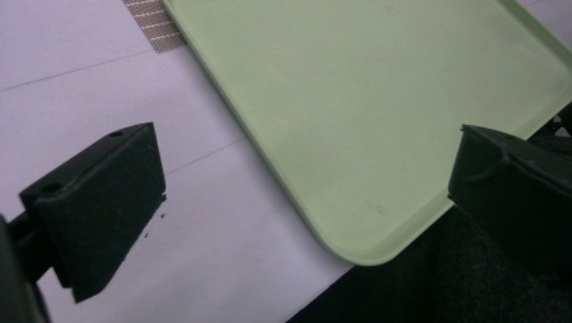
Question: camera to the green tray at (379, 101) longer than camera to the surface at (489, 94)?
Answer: nope

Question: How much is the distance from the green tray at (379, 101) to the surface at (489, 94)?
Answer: approx 12.4 cm

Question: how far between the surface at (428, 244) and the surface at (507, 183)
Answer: About 19.8 cm, straight-line.

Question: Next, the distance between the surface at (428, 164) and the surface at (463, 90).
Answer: That's roughly 10.1 cm.

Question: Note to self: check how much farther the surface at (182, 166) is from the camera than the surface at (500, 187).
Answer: Something like 11.0 cm.

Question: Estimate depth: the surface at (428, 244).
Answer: Maybe 24.1 cm.

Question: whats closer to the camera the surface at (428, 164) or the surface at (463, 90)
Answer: The surface at (428, 164) is nearer.

